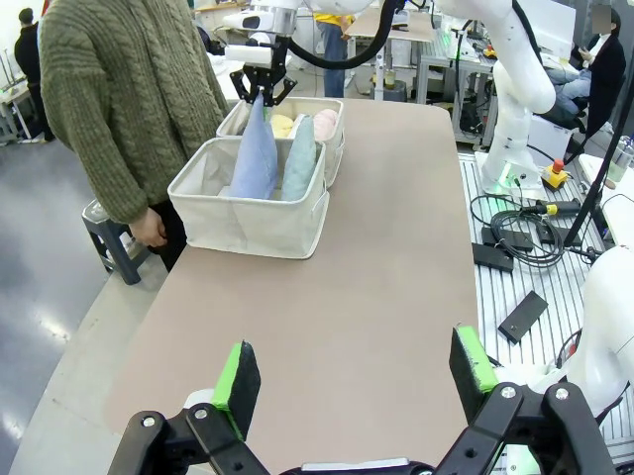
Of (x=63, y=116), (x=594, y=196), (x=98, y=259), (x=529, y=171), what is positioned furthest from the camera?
(x=98, y=259)

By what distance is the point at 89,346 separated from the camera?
1512 millimetres

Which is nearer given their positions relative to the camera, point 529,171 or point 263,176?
point 263,176

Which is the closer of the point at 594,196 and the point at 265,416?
the point at 265,416

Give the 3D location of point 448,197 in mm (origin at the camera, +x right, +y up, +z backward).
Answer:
(318, 104, -810)

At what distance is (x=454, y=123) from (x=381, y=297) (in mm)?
2281

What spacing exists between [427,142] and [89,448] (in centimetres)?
176.2

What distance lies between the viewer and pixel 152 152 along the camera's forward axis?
0.754 meters

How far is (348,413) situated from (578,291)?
70.7 cm

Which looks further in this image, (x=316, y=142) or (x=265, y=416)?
(x=316, y=142)

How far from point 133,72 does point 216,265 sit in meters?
0.450

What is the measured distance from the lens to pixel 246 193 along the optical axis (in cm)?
67.2

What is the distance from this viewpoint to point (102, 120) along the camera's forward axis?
2.025 ft

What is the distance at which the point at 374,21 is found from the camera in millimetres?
2478

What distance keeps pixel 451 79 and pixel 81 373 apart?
332.6 centimetres

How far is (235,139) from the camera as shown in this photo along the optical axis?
30.66 inches

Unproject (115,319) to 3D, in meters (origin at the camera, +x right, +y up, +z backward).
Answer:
(-1.033, -0.406, -1.637)

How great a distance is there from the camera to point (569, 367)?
0.441m

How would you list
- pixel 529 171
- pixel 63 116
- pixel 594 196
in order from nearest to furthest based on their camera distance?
pixel 63 116 → pixel 594 196 → pixel 529 171

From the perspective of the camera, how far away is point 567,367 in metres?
0.459

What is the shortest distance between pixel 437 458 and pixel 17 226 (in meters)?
3.268

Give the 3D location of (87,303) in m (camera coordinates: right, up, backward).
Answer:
(-1.284, -0.353, -1.732)

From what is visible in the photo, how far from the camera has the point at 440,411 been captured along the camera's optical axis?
0.474 m
